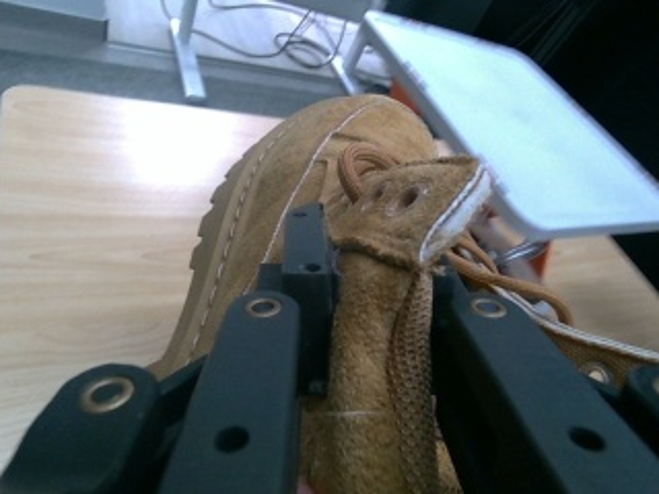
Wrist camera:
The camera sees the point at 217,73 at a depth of 1.68 m.
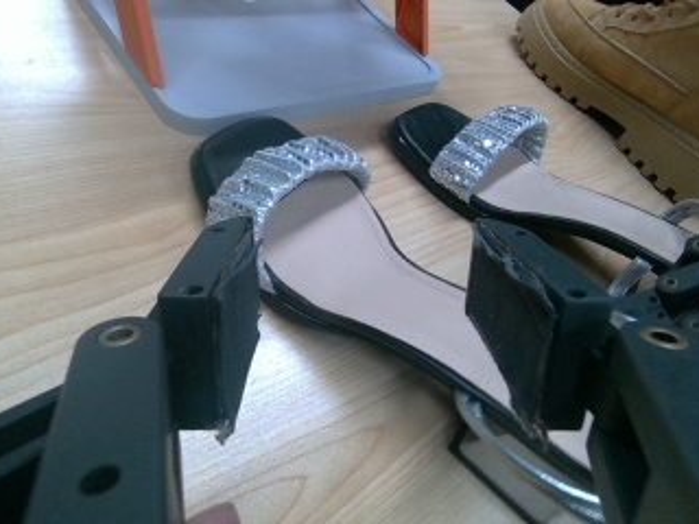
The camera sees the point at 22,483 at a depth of 0.06 m.
